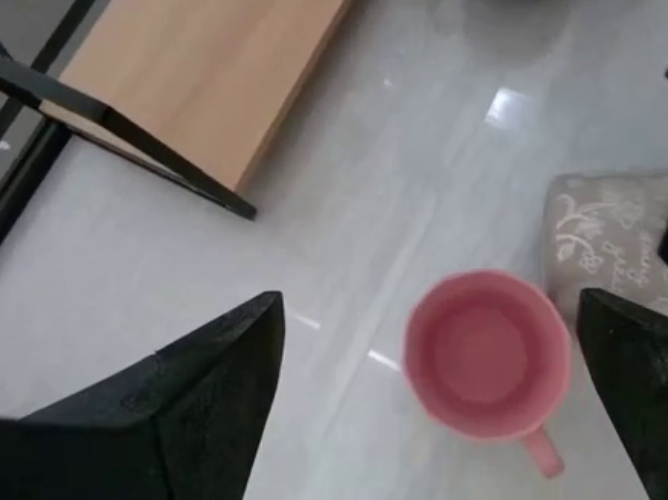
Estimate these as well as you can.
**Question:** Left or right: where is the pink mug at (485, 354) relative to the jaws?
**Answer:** Right.

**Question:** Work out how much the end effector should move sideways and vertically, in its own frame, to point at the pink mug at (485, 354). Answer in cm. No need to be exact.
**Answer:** Right by 5 centimetres; down by 12 centimetres.

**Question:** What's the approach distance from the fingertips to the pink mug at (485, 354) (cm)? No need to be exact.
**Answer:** 17 centimetres.

